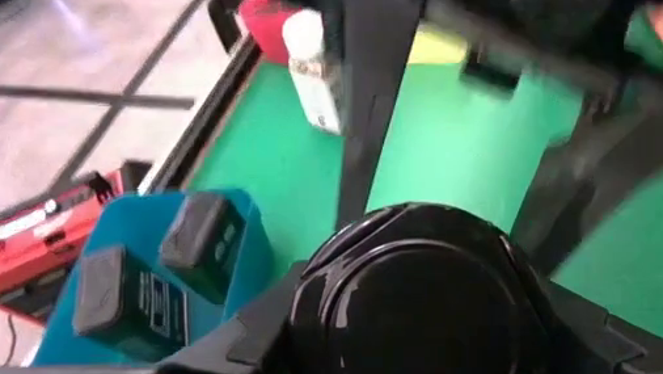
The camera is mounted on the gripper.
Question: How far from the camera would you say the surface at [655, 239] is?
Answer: It's 30 centimetres away.

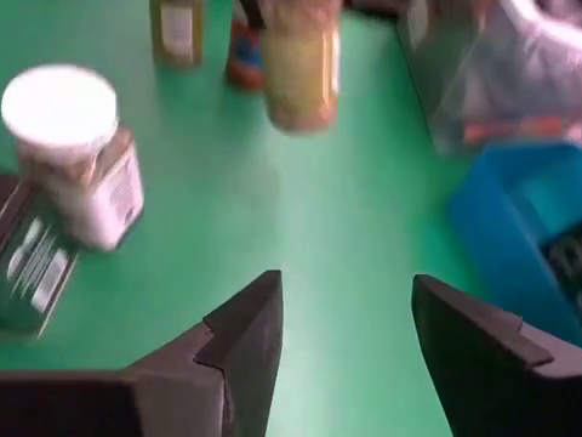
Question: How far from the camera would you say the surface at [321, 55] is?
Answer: It's 20 centimetres away.

